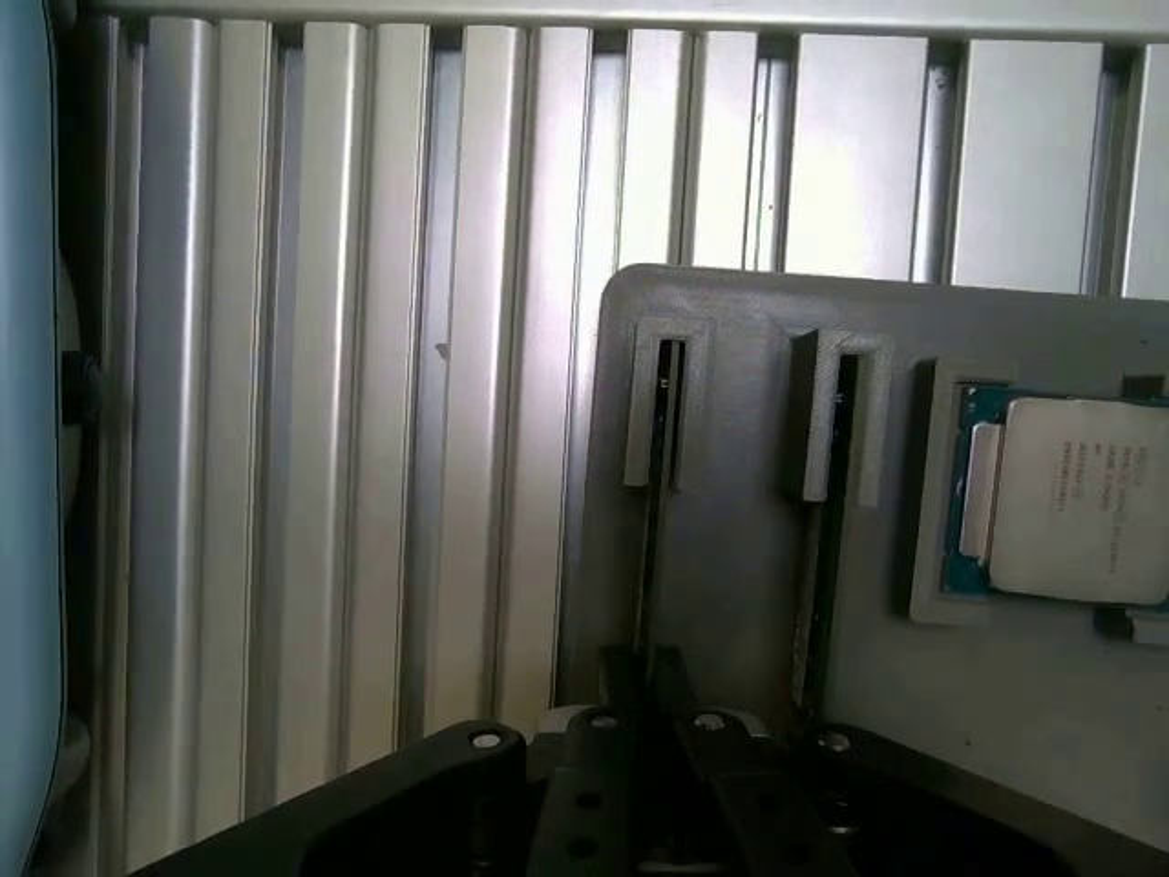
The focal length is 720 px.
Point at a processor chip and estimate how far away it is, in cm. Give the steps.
Pixel: (1080, 499)
Edges: (1076, 599), (1083, 398)
Size in the image = sqrt((1083 - 1076)**2 + (599 - 398)**2) = 201 px
Real size ~ 4.3 cm
Depth = focal length * real size / size in the image = 720 * 4.3 / 201 = 15.4 cm
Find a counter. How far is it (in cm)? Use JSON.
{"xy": [366, 401], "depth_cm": 18.0}
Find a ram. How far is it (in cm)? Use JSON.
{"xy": [652, 558], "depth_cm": 16.8}
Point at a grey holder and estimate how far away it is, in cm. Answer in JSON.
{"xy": [731, 603], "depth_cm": 17.1}
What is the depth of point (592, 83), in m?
0.18
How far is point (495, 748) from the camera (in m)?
0.10
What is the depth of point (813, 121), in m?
0.17
